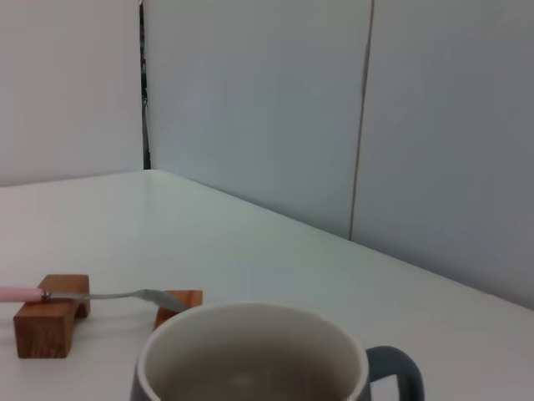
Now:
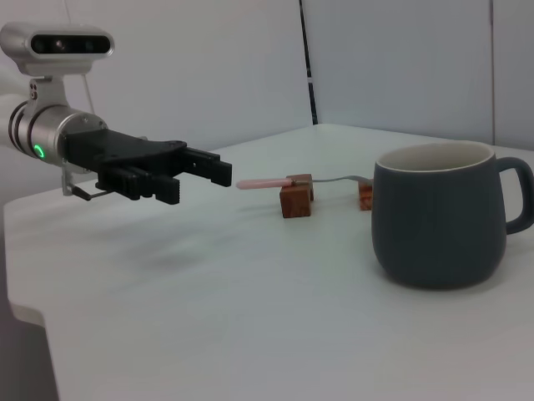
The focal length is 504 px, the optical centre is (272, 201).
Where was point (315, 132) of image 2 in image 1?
[141, 182]
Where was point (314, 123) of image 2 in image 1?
[146, 166]
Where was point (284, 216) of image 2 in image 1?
[21, 355]
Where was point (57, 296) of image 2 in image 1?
out of view
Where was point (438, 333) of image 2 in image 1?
out of view
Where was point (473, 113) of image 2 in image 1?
[329, 196]
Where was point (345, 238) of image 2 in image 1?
out of view
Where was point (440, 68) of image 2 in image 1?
[297, 134]
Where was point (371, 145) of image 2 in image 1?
[204, 216]
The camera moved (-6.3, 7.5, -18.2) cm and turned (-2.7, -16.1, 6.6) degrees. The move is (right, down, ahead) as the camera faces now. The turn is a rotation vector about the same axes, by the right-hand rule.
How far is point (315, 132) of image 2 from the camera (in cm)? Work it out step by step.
In image 1: (141, 182)
Lens distortion: small
Without the rotation = (141, 182) rotated by (2.7, 16.1, -6.6) degrees = (282, 166)
Parallax in y = 166 - 132 = 34 px
Pixels from centre = 166 - 201 = -35 px
Depth = (focal length * move down - pixels from centre * move ahead) / parallax = (504 * 7.5 - (-35) * (-18.2)) / 34 = (3780 - 637) / 34 = 3143 / 34 = 92.4 cm
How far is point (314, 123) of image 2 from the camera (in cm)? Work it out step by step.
In image 1: (146, 166)
Lens distortion: small
Without the rotation = (146, 166) rotated by (2.7, 16.1, -6.6) degrees = (285, 150)
Parallax in x = 285 - 314 = -29 px
Pixels from centre = 285 - 272 = 13 px
Depth = (focal length * move right - pixels from centre * move ahead) / parallax = (504 * (-6.3) - 13 * (-18.2)) / (-29) = (-3175.2 - (-236.6)) / (-29) = -2938.6 / (-29) = 101.3 cm
